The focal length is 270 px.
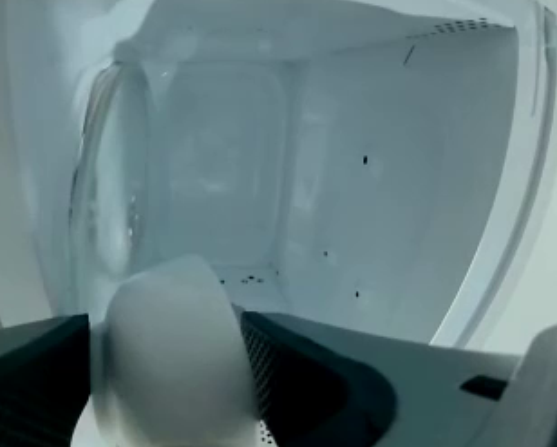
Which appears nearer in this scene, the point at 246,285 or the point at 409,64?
the point at 409,64

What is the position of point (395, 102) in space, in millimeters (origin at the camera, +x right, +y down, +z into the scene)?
(78, -73, 171)

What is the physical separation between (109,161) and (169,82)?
0.599 feet

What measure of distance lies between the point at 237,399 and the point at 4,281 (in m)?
0.090

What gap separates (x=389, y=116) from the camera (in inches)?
7.12

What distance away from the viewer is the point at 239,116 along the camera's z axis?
0.997 feet

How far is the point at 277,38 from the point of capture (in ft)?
0.732

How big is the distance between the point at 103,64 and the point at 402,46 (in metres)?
0.171

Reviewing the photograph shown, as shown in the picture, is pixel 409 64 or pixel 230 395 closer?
pixel 230 395

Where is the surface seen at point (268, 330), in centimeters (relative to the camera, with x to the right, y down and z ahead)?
(-0.2, 3.2, 8.4)

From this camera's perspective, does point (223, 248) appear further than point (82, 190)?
Yes

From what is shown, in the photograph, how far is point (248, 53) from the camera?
0.829 feet

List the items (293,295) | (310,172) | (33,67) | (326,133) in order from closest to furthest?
(33,67), (326,133), (310,172), (293,295)

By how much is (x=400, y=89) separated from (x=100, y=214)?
0.620 feet

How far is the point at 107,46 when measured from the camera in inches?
4.24

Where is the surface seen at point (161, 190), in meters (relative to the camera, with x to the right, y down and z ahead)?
(-0.137, -0.037, 0.304)

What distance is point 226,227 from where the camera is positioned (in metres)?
0.360

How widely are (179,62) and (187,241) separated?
22.5 cm

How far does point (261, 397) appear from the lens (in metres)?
0.086

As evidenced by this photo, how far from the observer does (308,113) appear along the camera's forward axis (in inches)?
11.38

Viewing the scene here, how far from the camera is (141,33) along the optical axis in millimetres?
135

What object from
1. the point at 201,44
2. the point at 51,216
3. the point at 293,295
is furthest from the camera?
the point at 293,295
